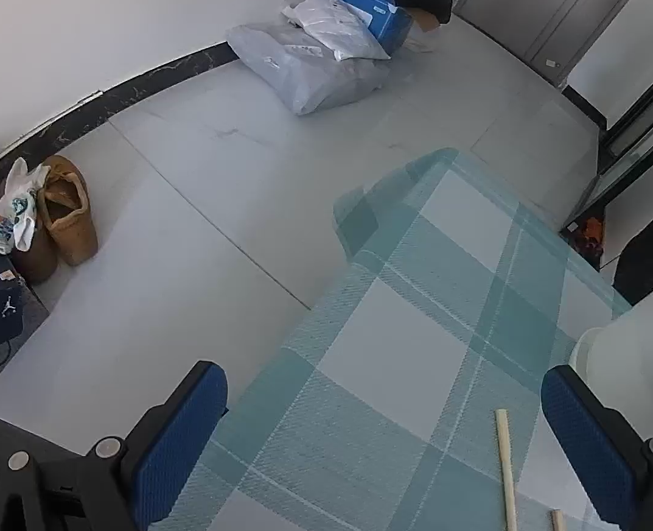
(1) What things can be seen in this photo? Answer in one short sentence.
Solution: There is a checked cloth, wooden sticks, brown shoes, plastic bags, a blue box, a white object at the right edge and a gripper with blue pads.
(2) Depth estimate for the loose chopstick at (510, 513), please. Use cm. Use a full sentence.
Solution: The loose chopstick at (510, 513) appears at a camera distance of 16.7 centimetres.
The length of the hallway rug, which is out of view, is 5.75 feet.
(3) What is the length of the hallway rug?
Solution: 5.75 feet
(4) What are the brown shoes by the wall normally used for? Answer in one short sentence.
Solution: They are worn on the feet to protect them when walking.
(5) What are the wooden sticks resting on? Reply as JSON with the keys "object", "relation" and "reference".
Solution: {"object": "wooden sticks", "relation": "on", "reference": "checked cloth"}
